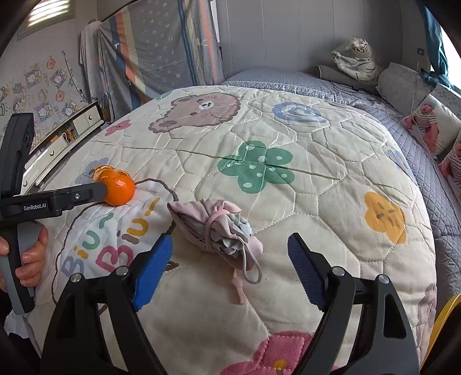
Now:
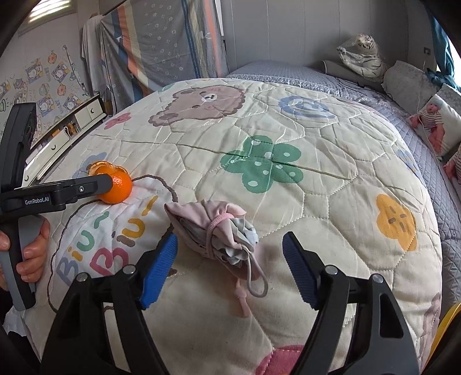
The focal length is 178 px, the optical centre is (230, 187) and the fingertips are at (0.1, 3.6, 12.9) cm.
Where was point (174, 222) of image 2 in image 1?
[176, 219]
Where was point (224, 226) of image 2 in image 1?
[221, 220]
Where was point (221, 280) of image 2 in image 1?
[219, 271]
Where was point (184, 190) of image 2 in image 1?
[184, 192]
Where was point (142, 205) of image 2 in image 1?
[145, 206]
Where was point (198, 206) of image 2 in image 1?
[198, 204]
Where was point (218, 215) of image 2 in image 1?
[216, 211]
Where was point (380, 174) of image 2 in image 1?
[369, 174]
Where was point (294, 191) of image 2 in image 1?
[286, 191]
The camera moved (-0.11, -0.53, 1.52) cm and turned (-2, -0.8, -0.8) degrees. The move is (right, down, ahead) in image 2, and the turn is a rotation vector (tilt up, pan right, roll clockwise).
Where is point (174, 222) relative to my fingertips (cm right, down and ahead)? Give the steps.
In image 1: (176, 219)
Lens distortion: small
Corrected for the turn = (176, 219) rotated by (2, 0.8, 0.8) degrees = (179, 212)
Parallax in y = 212 - 222 = -10 px
Pixels from centre = 212 - 187 = 25 px
Depth = (focal length × move down - pixels from centre × move ahead) / parallax = (178 × (-0.53) - 25 × 1.52) / (-10) = (-94.34 - 38) / (-10) = -132.34 / (-10) = 13.2 cm
Right of the camera ≈ -4.4 cm
Down from the camera ≈ 2.8 cm
From the fingertips = (right, down, depth) - fingertips = (-4.4, 2.8, 13.2) - (0.1, 3.6, 12.9) = (-4.5, -0.8, 0.3) cm
Would closing now pinch that exact spot? maybe
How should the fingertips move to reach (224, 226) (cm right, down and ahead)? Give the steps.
In image 1: (221, 220)
Lens distortion: small
Corrected for the turn = (221, 220) rotated by (2, 0.8, 0.8) degrees = (223, 213)
Parallax in y = 213 - 226 = -13 px
Pixels from centre = 213 - 187 = 26 px
Depth = (focal length × move down - pixels from centre × move ahead) / parallax = (178 × (-0.53) - 26 × 1.52) / (-13) = (-94.34 - 39.52) / (-13) = -133.86 / (-13) = 10.3 cm
Right of the camera = (x - centre x) × depth / focal length = (224 - 230) × 10.3 / 178 = -0.3 cm
Down from the camera = (y - centre y) × depth / focal length = (226 - 187) × 10.3 / 178 = 2.3 cm
From the fingertips = (right, down, depth) - fingertips = (-0.3, 2.3, 10.3) - (0.1, 3.6, 12.9) = (-0.4, -1.3, -2.6) cm
Would closing now pinch that exact spot? no
